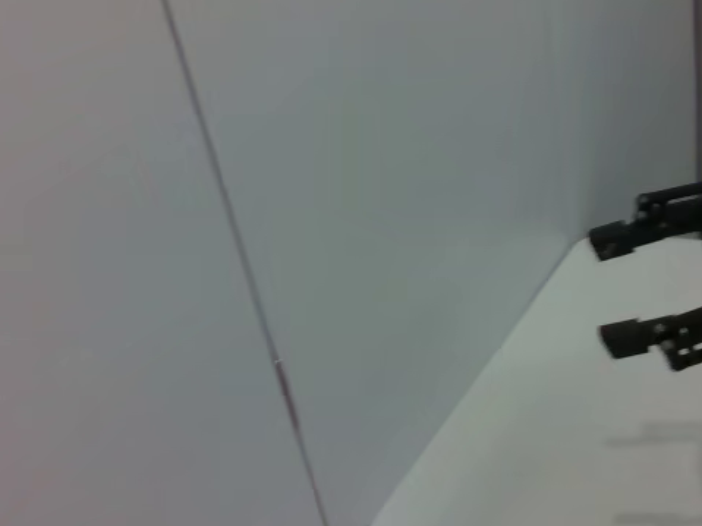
Question: camera to the spot at x=579, y=270 distance pls
Measure in mm.
Answer: about 780 mm

Question: Is the separation between the spot at x=414, y=525 and the camera under 800 mm?
Answer: yes

Question: What is the distance between the camera and the spot at x=551, y=311? Measure in mm.
Answer: about 735 mm

Question: Does the spot at x=493, y=154 appear closer to the camera than the spot at x=616, y=219 in this picture?
Answer: yes

Question: Say whether the spot at x=150, y=18 is located less than 200 mm from the camera that shot this.
Answer: no

Question: In this image, is the spot at x=559, y=21 over 300 mm away from the camera?
Answer: yes

